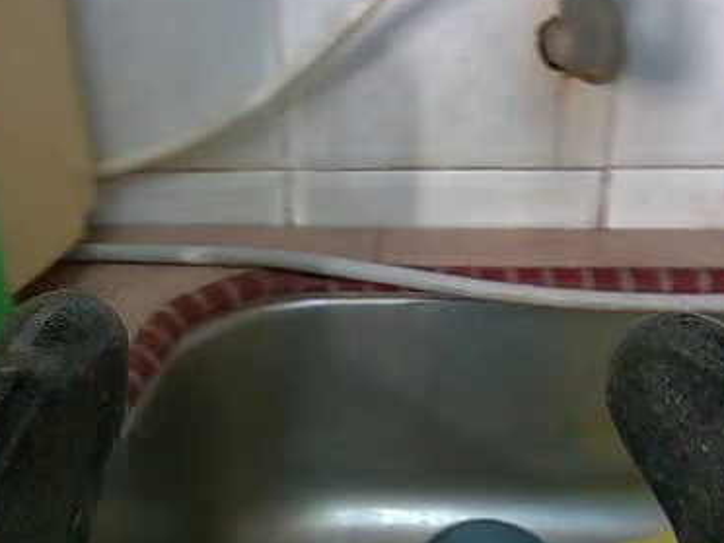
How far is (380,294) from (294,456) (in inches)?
3.97

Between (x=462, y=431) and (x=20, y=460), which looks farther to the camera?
(x=462, y=431)

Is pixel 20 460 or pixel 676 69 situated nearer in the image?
pixel 20 460

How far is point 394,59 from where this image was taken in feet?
1.49

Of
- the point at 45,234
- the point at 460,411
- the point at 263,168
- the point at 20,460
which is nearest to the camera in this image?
the point at 20,460

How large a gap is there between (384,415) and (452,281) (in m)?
0.09

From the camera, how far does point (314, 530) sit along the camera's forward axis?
0.43m

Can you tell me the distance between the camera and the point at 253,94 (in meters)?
0.46

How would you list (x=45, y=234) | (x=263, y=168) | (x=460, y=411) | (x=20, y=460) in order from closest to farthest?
(x=20, y=460) → (x=45, y=234) → (x=460, y=411) → (x=263, y=168)

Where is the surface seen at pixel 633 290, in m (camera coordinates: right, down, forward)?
(0.138, 0.010, 0.407)

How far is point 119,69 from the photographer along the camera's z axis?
1.527ft

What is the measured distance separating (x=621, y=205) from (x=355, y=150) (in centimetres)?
16.2

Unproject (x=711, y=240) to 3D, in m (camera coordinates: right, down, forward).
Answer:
(0.198, -0.018, 0.454)

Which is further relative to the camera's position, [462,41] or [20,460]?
[462,41]

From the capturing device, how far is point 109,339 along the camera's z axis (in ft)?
0.30

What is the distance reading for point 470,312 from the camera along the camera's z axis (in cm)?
41.0

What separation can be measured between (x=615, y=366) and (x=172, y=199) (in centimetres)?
41.9

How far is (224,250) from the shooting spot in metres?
0.43

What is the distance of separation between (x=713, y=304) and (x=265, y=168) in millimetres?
262

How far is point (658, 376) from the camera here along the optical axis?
0.10m

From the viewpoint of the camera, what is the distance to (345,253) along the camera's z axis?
451mm

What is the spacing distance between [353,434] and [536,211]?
17.4 centimetres

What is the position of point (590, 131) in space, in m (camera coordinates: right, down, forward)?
(0.132, -0.082, 0.462)
